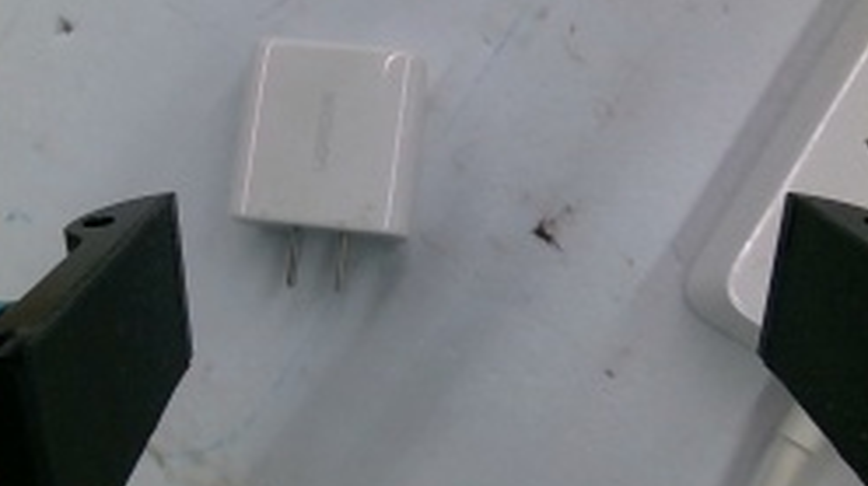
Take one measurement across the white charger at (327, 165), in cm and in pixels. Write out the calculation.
Physical size ≈ 4.5 cm
Endpoints: (240, 156), (414, 174)
Apparent size = sqrt((414 - 240)^2 + (174 - 156)^2) = 175 px
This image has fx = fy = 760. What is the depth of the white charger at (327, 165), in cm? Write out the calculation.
Depth = focal length * physical size / apparent size = 760 * 4.5 / 175 = 19.5 cm
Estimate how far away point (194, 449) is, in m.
0.21
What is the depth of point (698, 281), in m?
0.20
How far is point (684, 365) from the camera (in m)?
0.21
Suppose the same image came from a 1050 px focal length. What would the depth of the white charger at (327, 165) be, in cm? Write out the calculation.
Depth = focal length * physical size / apparent size = 1050 * 4.5 / 175 = 27.0 cm
